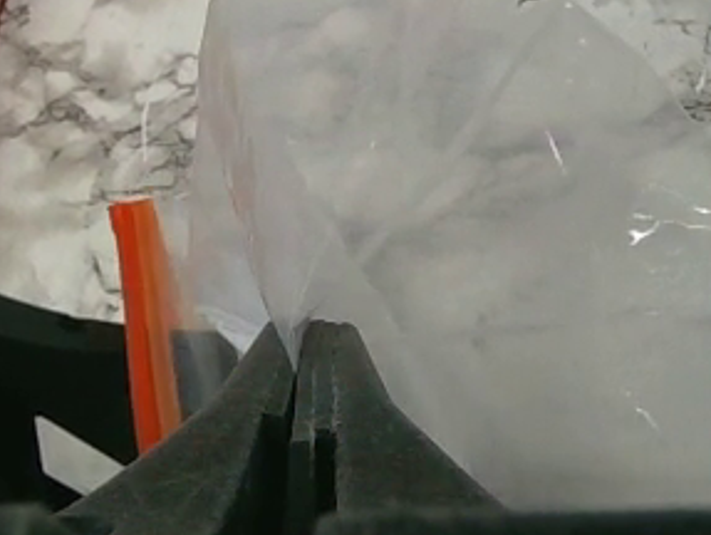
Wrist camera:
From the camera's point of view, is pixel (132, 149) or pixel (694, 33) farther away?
pixel (132, 149)
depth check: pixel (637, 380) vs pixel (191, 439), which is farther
pixel (637, 380)
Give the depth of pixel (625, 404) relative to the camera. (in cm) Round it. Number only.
25
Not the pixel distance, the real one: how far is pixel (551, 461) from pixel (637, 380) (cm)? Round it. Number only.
3
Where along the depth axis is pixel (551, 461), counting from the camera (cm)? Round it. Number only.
26
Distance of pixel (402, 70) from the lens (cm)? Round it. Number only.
29
